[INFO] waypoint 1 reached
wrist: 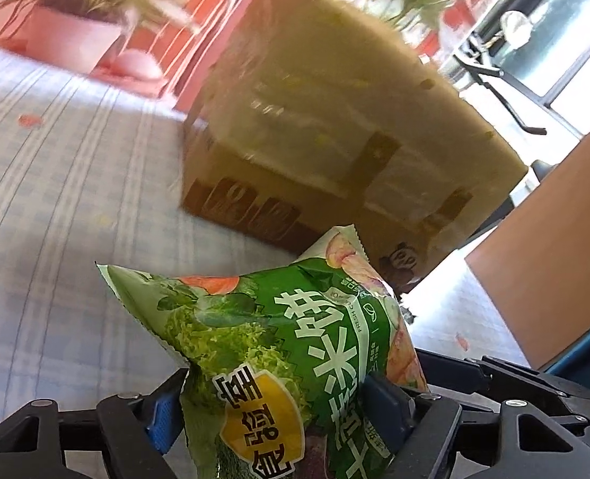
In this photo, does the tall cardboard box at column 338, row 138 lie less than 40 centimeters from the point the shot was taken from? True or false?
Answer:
true
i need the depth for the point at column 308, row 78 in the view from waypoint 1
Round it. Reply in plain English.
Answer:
The camera is separated from the point at column 308, row 78 in the view from waypoint 1 by 27 centimeters.
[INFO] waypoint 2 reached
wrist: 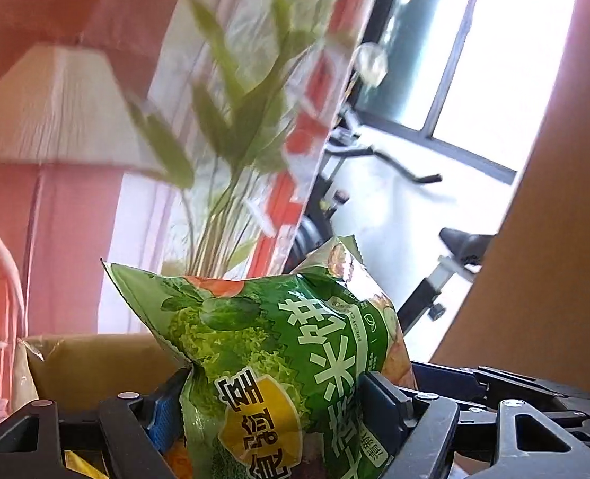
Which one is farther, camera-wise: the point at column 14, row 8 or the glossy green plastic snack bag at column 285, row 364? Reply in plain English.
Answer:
Comparing the glossy green plastic snack bag at column 285, row 364 and the point at column 14, row 8, the more distant object is the point at column 14, row 8.
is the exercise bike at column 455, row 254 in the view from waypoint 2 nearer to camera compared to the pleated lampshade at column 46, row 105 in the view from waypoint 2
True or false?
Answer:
false
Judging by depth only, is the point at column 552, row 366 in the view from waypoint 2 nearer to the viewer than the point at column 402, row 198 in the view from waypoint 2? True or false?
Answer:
true
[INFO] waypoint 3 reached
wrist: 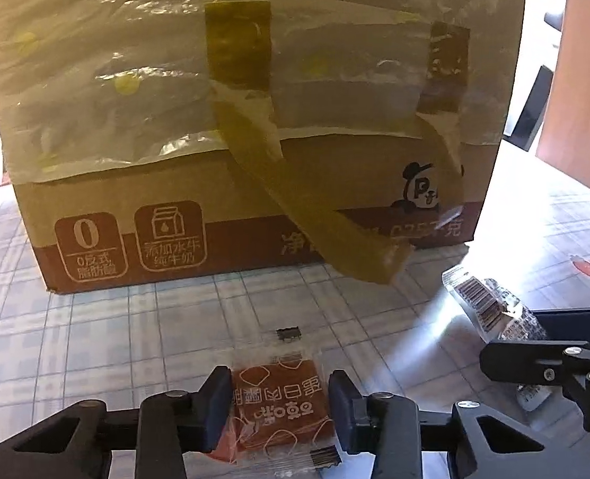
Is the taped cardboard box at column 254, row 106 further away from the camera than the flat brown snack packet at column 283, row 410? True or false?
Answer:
true
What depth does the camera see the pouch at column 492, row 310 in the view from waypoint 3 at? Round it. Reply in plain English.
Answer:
Looking through the camera, the pouch at column 492, row 310 in the view from waypoint 3 is about 18 centimeters away.
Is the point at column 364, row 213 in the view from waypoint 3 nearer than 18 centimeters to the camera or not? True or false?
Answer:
false
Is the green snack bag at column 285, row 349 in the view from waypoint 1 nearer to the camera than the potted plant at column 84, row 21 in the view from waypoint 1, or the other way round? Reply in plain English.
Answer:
Looking at the potted plant at column 84, row 21 in the view from waypoint 1 and the green snack bag at column 285, row 349 in the view from waypoint 1, what sits nearer the lens is the green snack bag.
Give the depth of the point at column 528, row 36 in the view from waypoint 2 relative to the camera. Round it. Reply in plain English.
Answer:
The z-distance from the camera to the point at column 528, row 36 in the view from waypoint 2 is 122 centimeters.
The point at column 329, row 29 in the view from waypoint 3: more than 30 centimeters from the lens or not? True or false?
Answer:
false
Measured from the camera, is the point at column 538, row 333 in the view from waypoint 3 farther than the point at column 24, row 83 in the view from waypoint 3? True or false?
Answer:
true
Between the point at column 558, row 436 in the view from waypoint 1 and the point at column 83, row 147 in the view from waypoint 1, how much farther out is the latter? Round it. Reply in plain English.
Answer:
The point at column 83, row 147 in the view from waypoint 1 sits deeper in the scene than the point at column 558, row 436 in the view from waypoint 1, by 26 centimeters.
